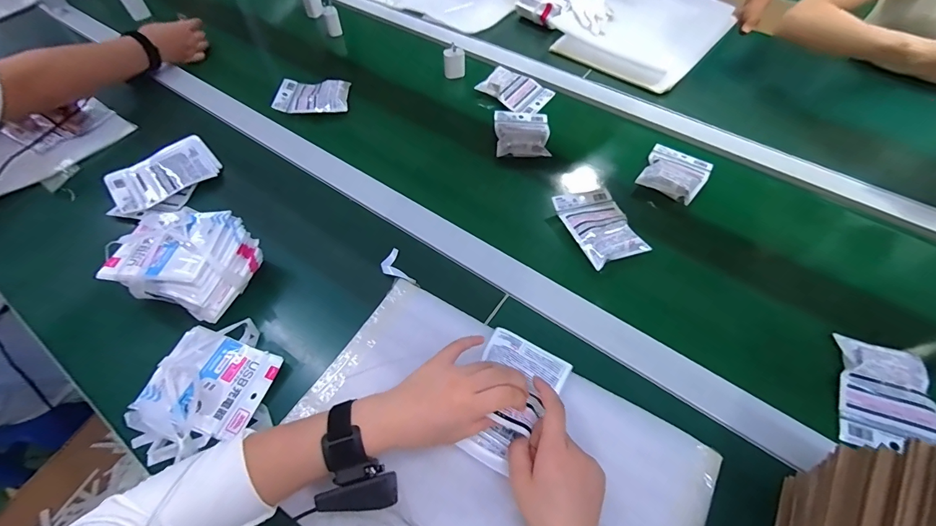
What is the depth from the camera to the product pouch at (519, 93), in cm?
78.0
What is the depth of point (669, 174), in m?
0.637
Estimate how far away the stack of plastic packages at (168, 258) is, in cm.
51.2
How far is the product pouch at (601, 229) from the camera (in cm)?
58.7
